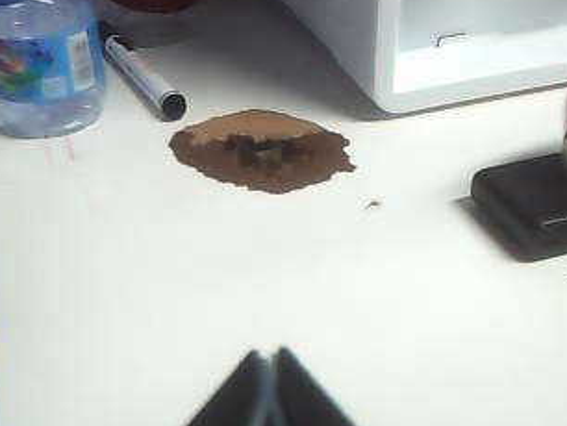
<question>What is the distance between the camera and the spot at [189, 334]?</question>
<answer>34.5 centimetres</answer>
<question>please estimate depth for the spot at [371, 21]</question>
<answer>46.6 centimetres</answer>
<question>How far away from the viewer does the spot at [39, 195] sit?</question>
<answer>43.9 centimetres</answer>
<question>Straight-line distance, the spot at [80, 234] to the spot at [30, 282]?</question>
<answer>4.0 centimetres</answer>
